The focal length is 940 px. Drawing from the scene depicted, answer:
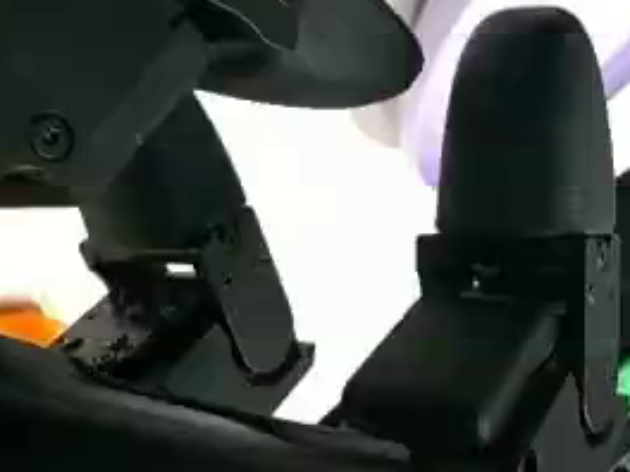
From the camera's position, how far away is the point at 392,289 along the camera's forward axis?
525 millimetres

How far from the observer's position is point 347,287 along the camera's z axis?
0.48 meters

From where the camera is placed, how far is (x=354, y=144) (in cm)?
36.2

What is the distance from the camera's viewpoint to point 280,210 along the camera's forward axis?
0.37 meters

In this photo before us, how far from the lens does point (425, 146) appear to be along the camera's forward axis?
36.5cm

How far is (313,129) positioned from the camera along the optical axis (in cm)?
33.6

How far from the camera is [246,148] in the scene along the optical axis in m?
0.32

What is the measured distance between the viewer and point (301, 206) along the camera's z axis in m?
0.38
